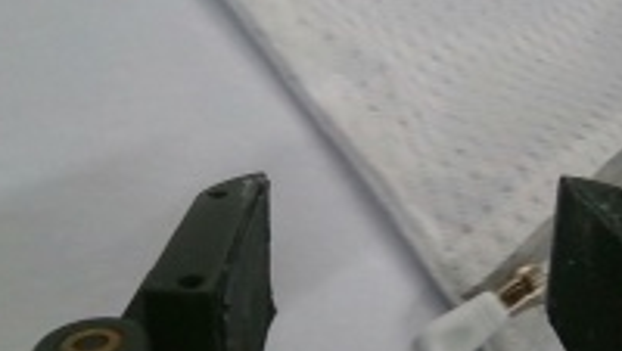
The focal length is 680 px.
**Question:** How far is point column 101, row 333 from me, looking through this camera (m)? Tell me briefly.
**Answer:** The camera is 0.073 m from point column 101, row 333.

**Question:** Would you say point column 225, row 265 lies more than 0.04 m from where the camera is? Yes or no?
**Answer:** Yes.

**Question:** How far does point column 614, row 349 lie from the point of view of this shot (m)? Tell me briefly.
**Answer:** Point column 614, row 349 sits about 0.081 m away.

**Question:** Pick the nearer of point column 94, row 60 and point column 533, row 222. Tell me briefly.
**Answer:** That would be point column 94, row 60.

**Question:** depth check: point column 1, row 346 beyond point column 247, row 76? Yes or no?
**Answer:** No.

